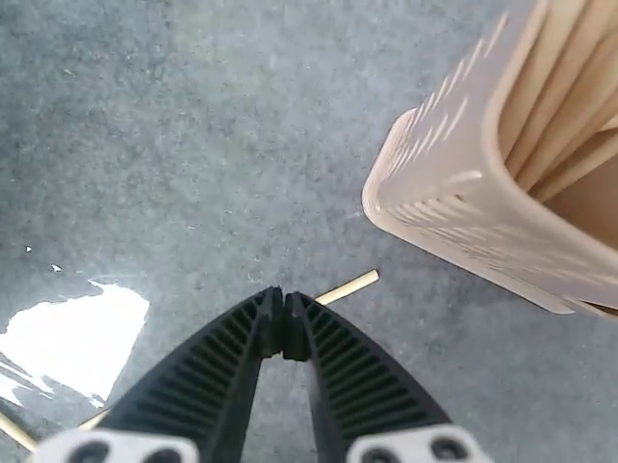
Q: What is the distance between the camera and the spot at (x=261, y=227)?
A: 0.245 metres
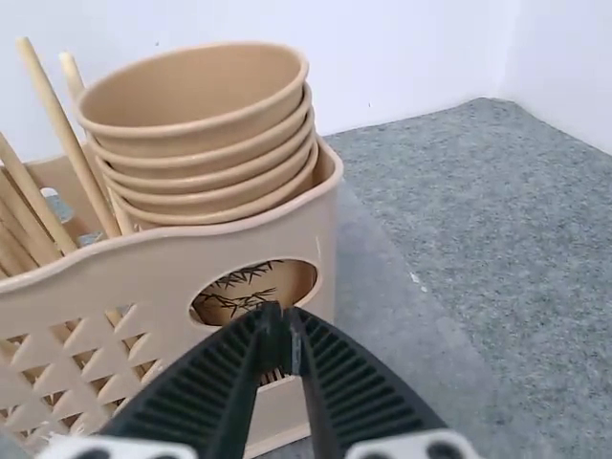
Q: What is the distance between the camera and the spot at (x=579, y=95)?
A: 0.503 metres
